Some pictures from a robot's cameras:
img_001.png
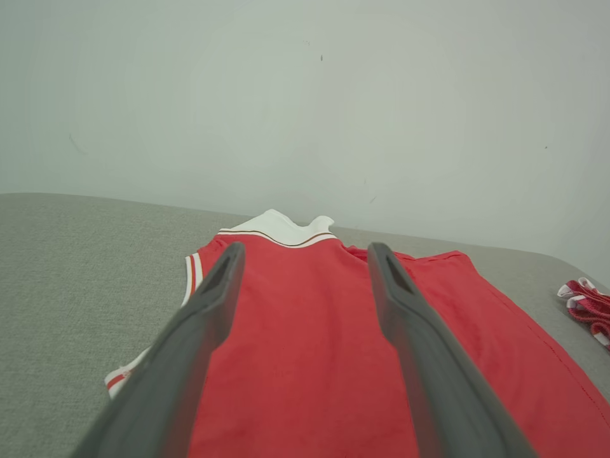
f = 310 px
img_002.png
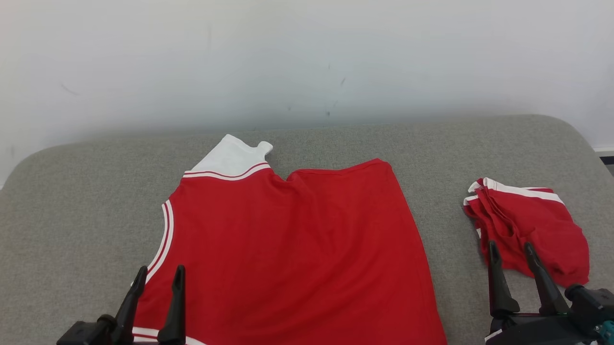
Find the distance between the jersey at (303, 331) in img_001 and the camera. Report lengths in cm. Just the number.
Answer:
26.0
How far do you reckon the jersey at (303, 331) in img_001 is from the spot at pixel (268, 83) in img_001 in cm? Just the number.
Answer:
42.7
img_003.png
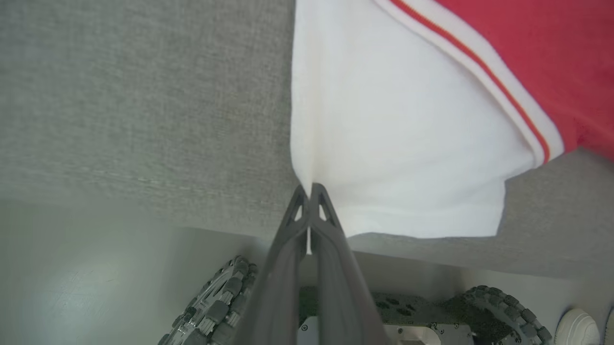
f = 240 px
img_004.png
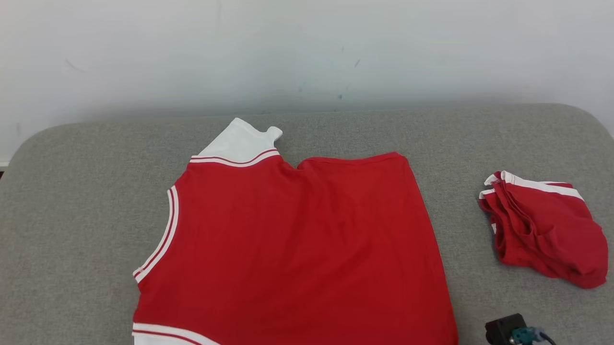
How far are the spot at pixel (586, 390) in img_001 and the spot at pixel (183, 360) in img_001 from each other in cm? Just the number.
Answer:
38.3
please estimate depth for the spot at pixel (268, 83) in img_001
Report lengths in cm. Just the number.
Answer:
51.9
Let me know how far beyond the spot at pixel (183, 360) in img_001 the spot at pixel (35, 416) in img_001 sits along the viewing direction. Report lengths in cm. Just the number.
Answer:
10.3
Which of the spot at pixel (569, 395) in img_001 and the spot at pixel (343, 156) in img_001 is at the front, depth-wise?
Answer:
spot at pixel (569, 395) in img_001
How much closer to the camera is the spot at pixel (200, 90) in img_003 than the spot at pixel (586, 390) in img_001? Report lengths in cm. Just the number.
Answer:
19.0
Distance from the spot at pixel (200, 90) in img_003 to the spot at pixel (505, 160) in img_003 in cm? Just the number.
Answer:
14.9
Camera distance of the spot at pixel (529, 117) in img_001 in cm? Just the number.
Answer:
64.1
